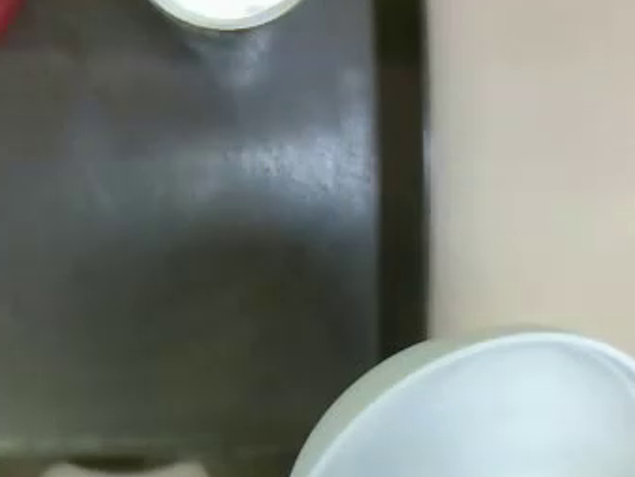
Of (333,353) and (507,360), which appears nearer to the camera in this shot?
(507,360)

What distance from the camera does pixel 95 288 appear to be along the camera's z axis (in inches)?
11.79

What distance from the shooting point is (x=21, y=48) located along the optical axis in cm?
27.6

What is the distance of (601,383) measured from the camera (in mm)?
165

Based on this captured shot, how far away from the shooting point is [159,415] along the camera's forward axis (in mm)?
314

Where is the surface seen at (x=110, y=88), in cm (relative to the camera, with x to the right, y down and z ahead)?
(-8.8, -6.7, 28.5)

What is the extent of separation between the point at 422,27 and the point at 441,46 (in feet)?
0.05

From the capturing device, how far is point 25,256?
0.951 ft

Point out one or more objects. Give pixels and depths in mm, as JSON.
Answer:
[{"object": "tan table", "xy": [628, 106], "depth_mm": 354}]

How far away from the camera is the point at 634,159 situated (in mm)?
359

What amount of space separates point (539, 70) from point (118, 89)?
0.683 ft

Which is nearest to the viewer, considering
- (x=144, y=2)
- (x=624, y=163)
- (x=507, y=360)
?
(x=507, y=360)

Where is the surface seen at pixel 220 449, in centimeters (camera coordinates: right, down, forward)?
(-4.7, 10.3, 32.2)

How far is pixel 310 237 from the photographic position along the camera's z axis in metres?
0.32

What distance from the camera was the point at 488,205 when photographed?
341mm

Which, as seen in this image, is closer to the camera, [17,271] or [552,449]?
[552,449]

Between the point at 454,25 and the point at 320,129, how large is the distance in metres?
0.09

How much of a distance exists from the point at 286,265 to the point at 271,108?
73 mm
